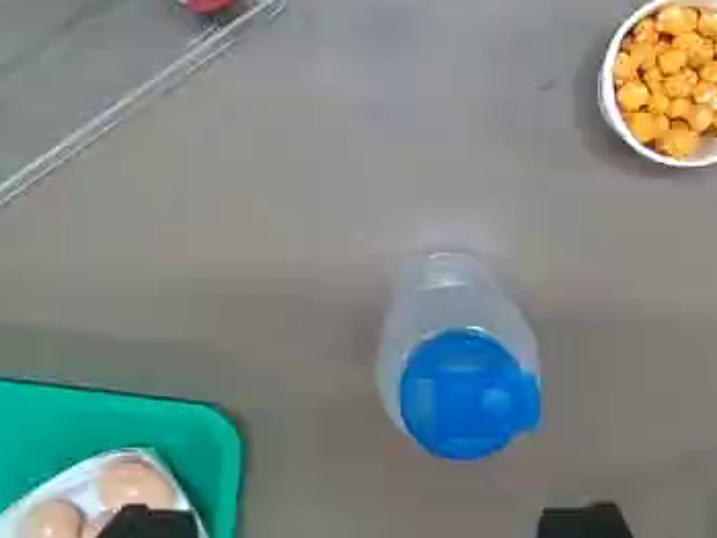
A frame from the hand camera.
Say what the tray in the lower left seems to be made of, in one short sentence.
It seems to be made of plastic.
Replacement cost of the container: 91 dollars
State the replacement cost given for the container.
91 dollars
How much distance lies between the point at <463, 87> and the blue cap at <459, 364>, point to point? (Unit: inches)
My estimate is 11.3 inches.
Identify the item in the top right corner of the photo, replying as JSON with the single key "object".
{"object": "white bowl of round orange snacks"}
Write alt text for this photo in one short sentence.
A clear container with a blue lid stands on a grey surface, with a green tray and a white bowl near the edges.
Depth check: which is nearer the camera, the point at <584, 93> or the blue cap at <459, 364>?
Should be the blue cap at <459, 364>.
